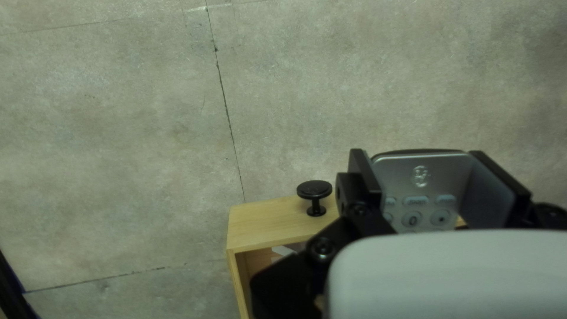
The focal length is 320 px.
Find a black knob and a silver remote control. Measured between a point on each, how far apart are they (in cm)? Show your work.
Black knob: pixel (314, 197), depth ~ 26.0 cm
Silver remote control: pixel (420, 177), depth ~ 15.6 cm
Offset in the image plane ~ 4.8 cm
Depth offset = 26.0 - 15.6 = 10.4 cm
Straight-line distance = sqrt(offset in the image plane**2 + depth offset**2) = sqrt(4.8**2 + 10.4**2) = 11.5 cm
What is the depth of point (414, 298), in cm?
6.6
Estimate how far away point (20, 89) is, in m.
0.33
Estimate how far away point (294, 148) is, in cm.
38.7
